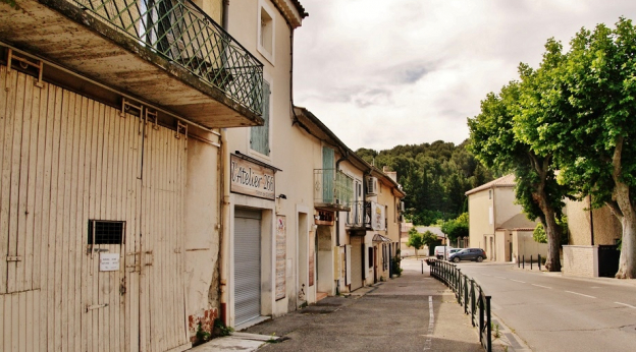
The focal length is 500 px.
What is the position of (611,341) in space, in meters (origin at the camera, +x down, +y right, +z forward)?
(2.79, 4.93, 8.30)

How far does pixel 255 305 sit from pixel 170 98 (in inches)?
223

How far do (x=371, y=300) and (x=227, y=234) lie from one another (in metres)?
8.29

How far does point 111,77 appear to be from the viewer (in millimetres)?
5915

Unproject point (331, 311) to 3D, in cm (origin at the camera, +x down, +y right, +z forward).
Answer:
(351, 35, 1284)

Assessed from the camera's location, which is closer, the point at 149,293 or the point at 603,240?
the point at 149,293

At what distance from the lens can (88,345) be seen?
5.57 meters

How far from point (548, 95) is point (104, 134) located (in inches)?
811

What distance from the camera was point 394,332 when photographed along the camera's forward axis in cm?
946

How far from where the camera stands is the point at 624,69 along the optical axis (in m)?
19.5

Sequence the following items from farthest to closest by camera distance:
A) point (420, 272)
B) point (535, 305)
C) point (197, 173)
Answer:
point (420, 272) > point (535, 305) > point (197, 173)

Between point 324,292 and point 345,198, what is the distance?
3.47 metres

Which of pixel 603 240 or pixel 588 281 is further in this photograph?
pixel 603 240

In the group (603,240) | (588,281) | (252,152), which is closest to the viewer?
(252,152)

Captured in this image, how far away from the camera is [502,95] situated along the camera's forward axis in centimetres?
3043

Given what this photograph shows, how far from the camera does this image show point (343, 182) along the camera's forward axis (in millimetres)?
18533

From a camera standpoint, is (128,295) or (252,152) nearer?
(128,295)

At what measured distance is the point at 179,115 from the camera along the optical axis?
305 inches

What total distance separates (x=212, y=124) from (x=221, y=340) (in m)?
3.62

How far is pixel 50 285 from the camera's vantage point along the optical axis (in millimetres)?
5118

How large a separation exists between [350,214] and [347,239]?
4.45 feet

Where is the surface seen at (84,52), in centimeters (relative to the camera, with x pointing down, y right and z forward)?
(-125, -236, 511)

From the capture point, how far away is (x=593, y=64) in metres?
19.6
